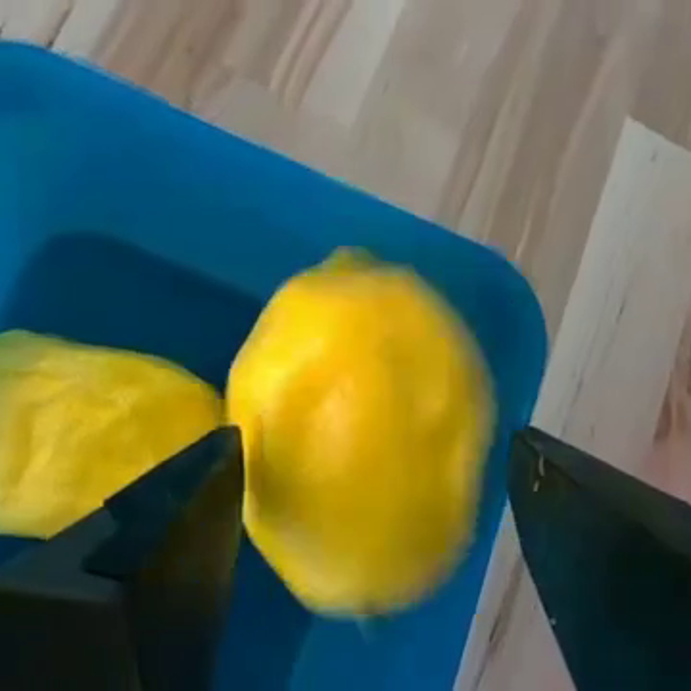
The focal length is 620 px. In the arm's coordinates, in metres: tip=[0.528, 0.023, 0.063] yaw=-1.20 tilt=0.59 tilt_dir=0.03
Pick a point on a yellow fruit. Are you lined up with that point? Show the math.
Yellow fruit: at (361, 452)
Where the gripper would land: (383, 459)
Gap right in the picture ≈ -0.005 m
Gap up in the picture ≈ 0.002 m
Picture right, in the arm's axes = (cos(yaw), sin(yaw)) = (cos(-1.20), sin(-1.20)) = (0.362, -0.932)
Picture up, in the arm's axes = (-sin(yaw), cos(yaw)) = (0.932, 0.362)
Move = gap right × picture right + gap up × picture up = -0.005 × (0.362, -0.932) + 0.002 × (0.932, 0.362) = (0.000, 0.005) m
Target = tip + move = (0.528, 0.023) + (0.000, 0.005) = (0.528, 0.028) m
Length of the move = √(0.000² + 0.005²) = 0.005 m
Lined up (within 0.02 m)? 0.005 < 0.02, so yes
